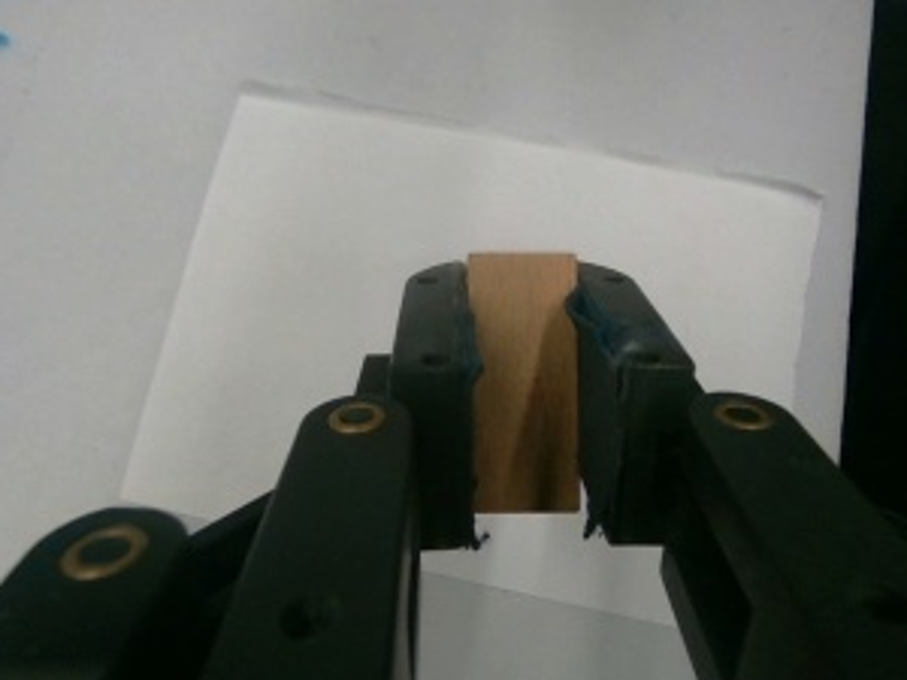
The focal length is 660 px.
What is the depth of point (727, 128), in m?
0.161
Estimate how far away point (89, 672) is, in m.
0.048
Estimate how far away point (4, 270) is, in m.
0.161
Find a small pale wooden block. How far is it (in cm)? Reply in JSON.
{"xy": [518, 282], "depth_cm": 10.1}
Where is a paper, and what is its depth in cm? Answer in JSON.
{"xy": [358, 197], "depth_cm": 16.1}
